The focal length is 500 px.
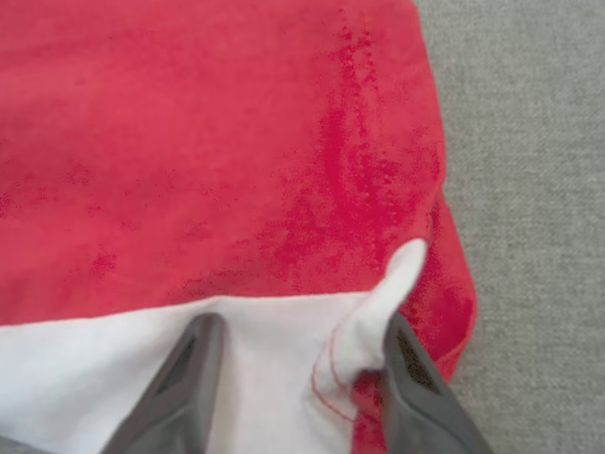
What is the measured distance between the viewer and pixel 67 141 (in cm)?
11.8

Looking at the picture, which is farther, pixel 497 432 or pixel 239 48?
pixel 239 48

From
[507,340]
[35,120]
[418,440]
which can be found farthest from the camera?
[35,120]

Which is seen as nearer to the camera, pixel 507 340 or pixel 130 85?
pixel 507 340

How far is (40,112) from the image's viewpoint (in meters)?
0.119

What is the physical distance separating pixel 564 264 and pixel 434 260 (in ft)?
0.084

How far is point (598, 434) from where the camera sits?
0.085 m

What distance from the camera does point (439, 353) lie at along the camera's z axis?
4.00 inches

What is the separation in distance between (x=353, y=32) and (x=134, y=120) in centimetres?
5.5

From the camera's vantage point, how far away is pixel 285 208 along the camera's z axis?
0.368ft

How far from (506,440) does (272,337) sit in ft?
0.168

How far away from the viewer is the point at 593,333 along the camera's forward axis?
0.301ft

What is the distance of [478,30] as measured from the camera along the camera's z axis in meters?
0.131

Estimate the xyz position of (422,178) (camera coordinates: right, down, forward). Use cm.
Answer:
(2.6, -1.0, 10.8)

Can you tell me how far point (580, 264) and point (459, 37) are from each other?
6.7 cm

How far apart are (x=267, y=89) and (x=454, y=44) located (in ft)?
0.167

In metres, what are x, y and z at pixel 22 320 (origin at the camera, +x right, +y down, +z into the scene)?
(-0.065, 0.022, 0.114)

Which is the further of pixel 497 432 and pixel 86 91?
pixel 86 91

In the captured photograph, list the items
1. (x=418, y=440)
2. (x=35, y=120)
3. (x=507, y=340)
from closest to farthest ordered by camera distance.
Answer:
1. (x=418, y=440)
2. (x=507, y=340)
3. (x=35, y=120)

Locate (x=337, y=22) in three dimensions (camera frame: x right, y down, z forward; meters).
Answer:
(0.008, -0.047, 0.120)

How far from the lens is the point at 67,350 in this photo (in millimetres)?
109

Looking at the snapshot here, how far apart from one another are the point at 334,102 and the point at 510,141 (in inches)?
1.61

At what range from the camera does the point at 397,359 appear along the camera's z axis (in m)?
0.087
